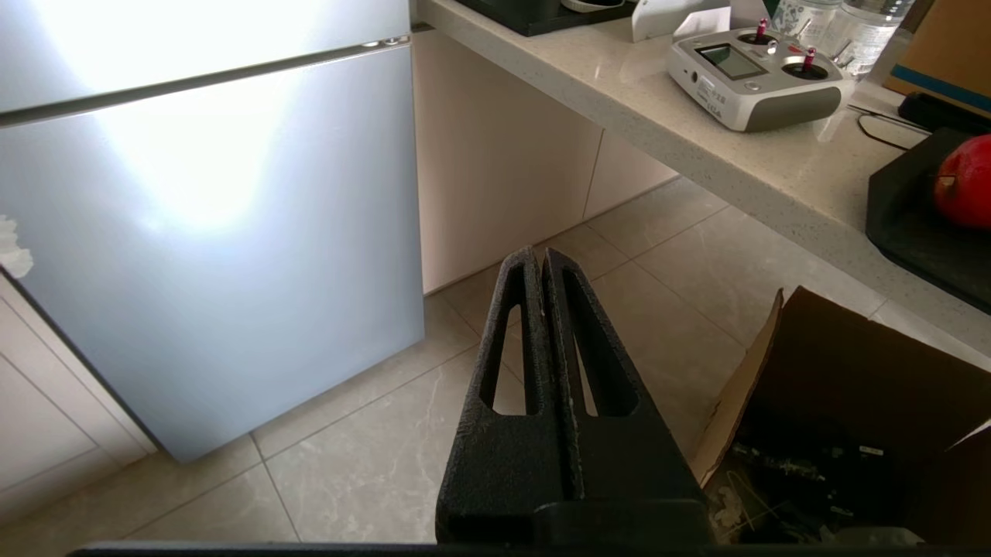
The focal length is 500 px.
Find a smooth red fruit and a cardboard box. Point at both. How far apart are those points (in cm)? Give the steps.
Smooth red fruit: pixel (965, 171), depth ≈ 38.3 cm
Cardboard box: pixel (838, 380), depth ≈ 99.2 cm
Gap in the image plane ≈ 43.0 cm
Depth gap = 99.2 - 38.3 = 60.9 cm
Distance = sqrt(gap in the image plane^2 + depth gap^2) = sqrt(43.0^2 + 60.9^2) = 74.6 cm
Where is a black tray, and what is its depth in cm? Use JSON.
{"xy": [941, 250], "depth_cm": 38.5}
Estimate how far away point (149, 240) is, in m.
0.72
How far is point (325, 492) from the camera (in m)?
1.03
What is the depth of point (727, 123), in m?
0.52
